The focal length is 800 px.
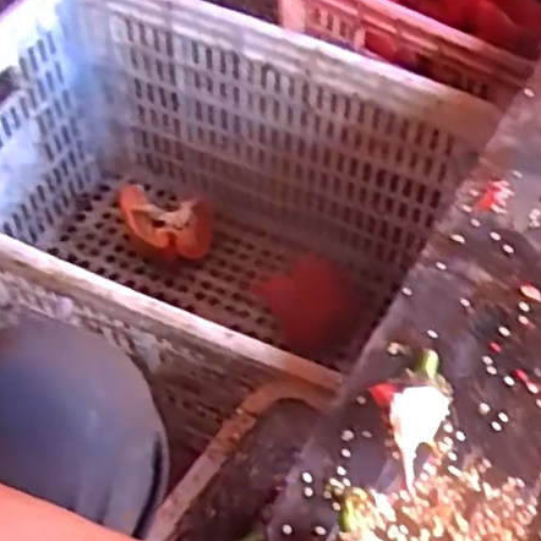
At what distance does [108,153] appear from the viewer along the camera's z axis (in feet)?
3.521

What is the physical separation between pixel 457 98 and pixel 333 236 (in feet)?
0.893

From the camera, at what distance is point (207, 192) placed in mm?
1048

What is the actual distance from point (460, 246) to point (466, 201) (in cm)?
4.0

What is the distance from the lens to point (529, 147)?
25.41 inches

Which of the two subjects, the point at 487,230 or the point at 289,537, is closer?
the point at 289,537

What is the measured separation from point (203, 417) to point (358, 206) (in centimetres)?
32.1

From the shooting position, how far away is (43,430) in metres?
0.390

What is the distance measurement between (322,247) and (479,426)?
540 millimetres

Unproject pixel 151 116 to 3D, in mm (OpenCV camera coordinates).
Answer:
(-142, -181, 996)

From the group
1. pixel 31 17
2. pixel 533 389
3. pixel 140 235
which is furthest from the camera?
pixel 140 235

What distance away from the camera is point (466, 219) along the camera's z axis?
1.981ft

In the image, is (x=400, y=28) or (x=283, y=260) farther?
(x=283, y=260)

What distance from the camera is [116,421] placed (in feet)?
1.394

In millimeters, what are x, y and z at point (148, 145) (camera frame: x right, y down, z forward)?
(-151, -154, 1034)

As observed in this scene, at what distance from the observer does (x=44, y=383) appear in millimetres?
393

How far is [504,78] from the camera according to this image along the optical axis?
842 millimetres

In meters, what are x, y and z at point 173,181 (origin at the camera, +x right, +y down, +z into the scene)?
(-0.124, -0.111, 1.056)

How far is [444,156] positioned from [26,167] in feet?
1.517

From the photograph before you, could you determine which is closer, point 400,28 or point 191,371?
point 191,371

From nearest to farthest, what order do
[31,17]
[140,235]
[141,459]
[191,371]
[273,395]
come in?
1. [141,459]
2. [273,395]
3. [191,371]
4. [31,17]
5. [140,235]

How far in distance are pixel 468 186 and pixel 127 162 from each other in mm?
564

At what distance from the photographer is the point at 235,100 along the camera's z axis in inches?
36.34
